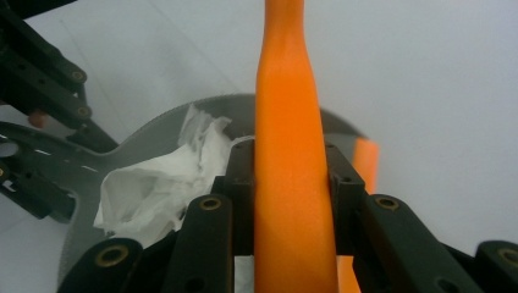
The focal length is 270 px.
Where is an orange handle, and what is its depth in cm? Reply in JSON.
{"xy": [296, 253], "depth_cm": 7.1}
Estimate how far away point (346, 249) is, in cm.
7.9
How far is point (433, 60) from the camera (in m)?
0.242
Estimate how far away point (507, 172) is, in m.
0.181
